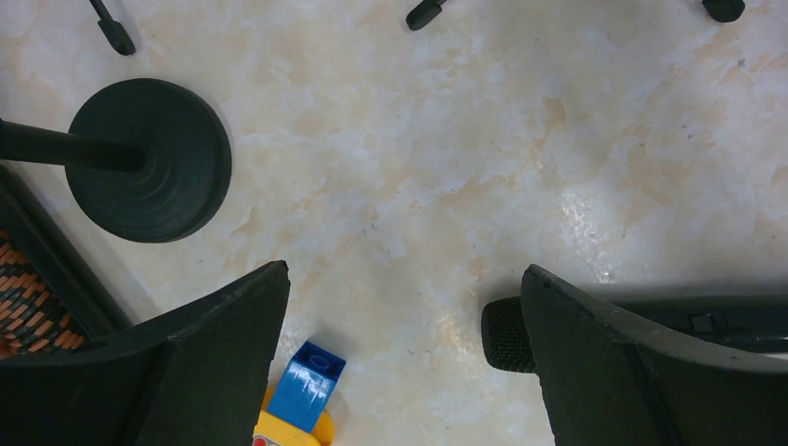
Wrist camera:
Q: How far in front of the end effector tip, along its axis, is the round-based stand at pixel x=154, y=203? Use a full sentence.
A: Along the gripper's pointing direction, the round-based stand lies ahead of the fingertips by 0.095 m.
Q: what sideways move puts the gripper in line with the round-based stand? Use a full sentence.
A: The lateral move that lines the hand up with the round-based stand is 0.160 m to the left.
